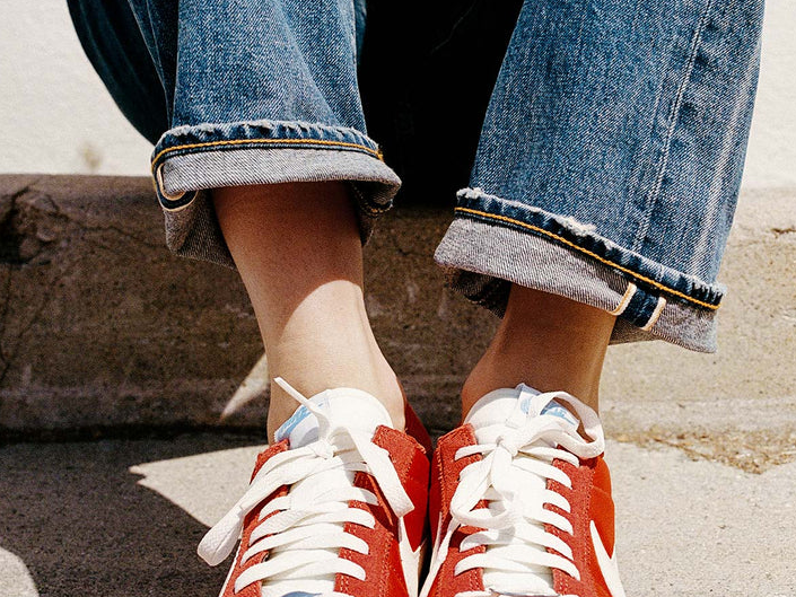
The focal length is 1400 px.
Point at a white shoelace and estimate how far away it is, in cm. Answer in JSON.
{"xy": [307, 518], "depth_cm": 67.6}
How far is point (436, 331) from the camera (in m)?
1.059
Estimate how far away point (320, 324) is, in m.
0.730
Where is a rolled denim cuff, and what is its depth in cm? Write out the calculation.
Position in the image: (574, 272)
Edge pixels: (451, 228), (714, 322)
Span in the image = sqrt((714 - 451)**2 + (322 - 228)**2) = 279 px
Physical span ~ 13.9 cm
Depth = focal length * physical span / span in the image = 1400 * 13.9 / 279 = 69.7 cm
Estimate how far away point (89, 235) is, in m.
1.077
